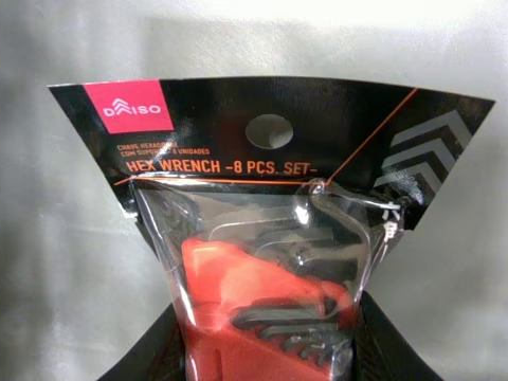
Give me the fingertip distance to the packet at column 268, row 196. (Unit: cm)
I estimate 3.9 cm.
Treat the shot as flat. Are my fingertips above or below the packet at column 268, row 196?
In the shot, the fingertips are below the packet at column 268, row 196.
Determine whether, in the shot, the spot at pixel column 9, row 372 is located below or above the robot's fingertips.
The spot at pixel column 9, row 372 appears below the robot's fingertips in the shot.
